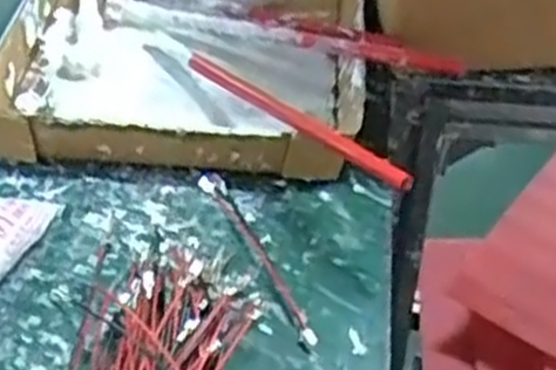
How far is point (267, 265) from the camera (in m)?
0.50
